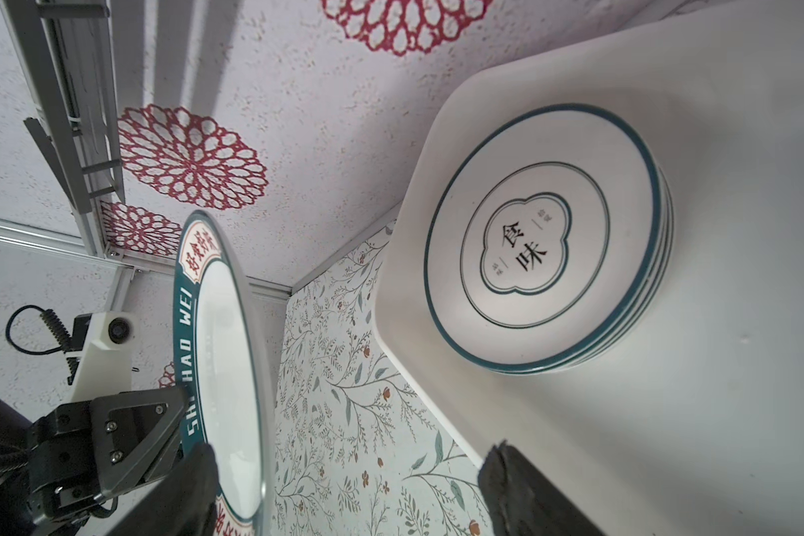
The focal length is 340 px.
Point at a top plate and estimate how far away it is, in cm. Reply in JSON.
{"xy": [544, 229], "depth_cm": 23.8}
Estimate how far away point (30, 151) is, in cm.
46.7
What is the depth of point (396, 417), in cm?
40.1
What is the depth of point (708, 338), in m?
0.184
